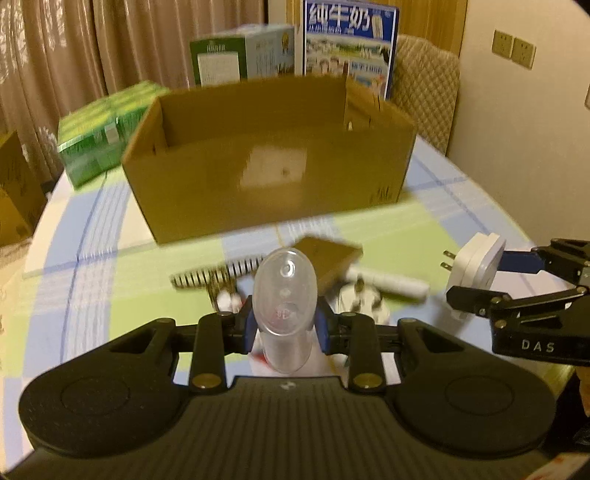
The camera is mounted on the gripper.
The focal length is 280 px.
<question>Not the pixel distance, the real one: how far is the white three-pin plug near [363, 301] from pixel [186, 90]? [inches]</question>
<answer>15.4</answer>
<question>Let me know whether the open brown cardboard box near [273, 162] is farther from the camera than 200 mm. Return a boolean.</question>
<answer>true</answer>
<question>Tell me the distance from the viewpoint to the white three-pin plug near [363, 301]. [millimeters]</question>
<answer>248</answer>
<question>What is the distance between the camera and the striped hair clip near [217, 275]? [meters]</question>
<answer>0.270</answer>
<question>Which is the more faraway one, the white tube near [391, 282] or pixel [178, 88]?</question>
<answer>pixel [178, 88]</answer>
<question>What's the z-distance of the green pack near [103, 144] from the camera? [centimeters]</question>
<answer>40.5</answer>
